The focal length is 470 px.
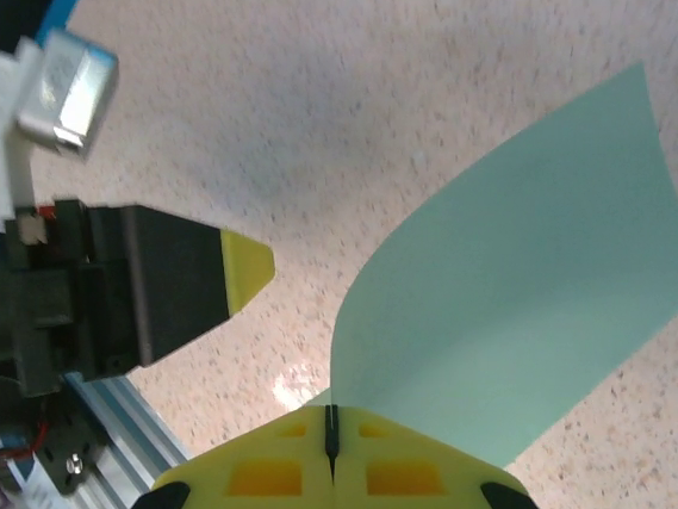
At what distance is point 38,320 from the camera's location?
14.7cm

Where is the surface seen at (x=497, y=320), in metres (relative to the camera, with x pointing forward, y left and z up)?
(0.265, -0.089, -0.037)

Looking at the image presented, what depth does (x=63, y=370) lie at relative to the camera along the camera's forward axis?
15.7cm

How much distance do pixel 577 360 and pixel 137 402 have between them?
0.34 metres

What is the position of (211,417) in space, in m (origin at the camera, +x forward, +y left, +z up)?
(0.360, 0.100, -0.128)

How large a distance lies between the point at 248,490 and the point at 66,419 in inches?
16.97

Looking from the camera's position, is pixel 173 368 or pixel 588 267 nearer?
pixel 588 267

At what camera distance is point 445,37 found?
0.33 m

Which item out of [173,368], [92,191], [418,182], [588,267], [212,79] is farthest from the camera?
[92,191]

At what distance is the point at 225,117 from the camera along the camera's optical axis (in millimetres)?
399

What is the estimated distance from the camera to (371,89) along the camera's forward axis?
34.3 centimetres

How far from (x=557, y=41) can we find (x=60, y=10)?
548 millimetres

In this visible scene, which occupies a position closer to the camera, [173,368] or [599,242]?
[599,242]

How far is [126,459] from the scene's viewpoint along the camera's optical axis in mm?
391

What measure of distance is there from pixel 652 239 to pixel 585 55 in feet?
0.39

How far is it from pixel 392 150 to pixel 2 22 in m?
0.52

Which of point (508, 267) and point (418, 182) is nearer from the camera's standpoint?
point (508, 267)

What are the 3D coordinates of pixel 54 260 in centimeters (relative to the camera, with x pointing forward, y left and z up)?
(16.7, 10.4, -0.2)

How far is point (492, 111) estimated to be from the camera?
304 mm

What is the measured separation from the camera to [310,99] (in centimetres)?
36.5

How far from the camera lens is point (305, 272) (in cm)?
34.4

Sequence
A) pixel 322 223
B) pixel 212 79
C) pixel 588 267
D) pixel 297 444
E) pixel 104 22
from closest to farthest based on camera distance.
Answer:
pixel 297 444, pixel 588 267, pixel 322 223, pixel 212 79, pixel 104 22

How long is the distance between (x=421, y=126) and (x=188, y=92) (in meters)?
0.23
